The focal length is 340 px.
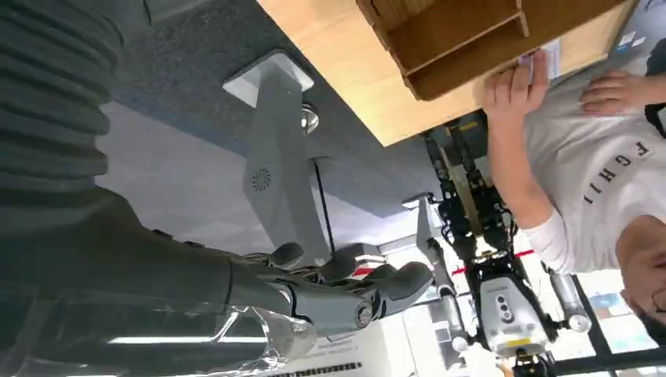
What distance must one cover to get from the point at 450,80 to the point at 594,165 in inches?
26.91

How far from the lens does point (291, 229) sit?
1.182m

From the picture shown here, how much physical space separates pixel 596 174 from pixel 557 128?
0.143 m

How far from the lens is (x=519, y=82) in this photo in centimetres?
52.3

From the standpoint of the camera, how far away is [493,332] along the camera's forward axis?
1.711 m

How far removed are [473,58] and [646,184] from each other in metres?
0.691

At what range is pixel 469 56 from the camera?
0.972ft

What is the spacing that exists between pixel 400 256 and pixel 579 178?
5.444m

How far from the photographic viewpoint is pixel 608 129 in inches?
30.69

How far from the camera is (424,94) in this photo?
12.31 inches

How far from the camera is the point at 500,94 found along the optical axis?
55.0 cm

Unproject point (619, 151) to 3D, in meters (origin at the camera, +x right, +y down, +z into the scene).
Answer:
(0.640, -0.087, 0.753)

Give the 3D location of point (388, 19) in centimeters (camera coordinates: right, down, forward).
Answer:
(5.0, -15.6, 30.8)

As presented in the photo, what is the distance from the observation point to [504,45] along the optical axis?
281mm

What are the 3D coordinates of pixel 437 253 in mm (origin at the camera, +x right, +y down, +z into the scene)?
(635, 383, 2082)

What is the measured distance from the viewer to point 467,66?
0.295m

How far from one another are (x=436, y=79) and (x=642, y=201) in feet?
2.315

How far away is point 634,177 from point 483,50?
0.678 meters
